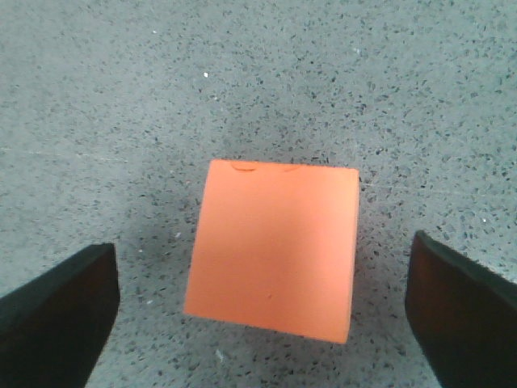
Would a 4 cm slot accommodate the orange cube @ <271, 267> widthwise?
No
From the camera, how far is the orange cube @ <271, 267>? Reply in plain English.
I'd estimate 14.2 cm.
